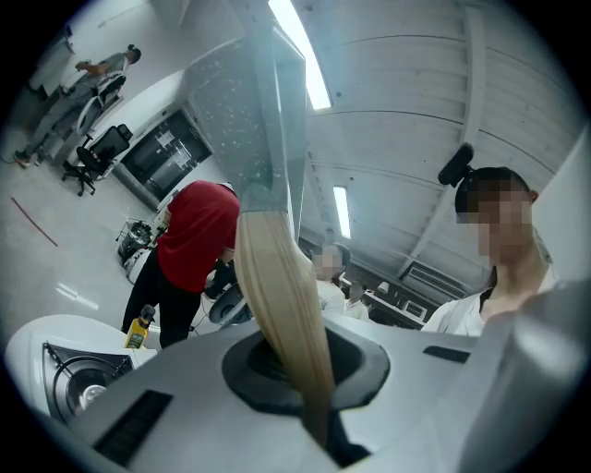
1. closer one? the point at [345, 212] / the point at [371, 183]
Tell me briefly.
The point at [371, 183] is closer to the camera.
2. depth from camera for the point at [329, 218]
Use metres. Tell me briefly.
Approximately 3.09 m.
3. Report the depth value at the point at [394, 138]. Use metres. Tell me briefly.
1.08 m or so.
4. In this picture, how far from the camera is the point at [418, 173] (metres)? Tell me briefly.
About 1.17 m from the camera.
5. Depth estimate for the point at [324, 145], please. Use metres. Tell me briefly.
Around 1.72 m.
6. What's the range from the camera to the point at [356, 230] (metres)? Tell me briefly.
Somewhere near 2.75 m.
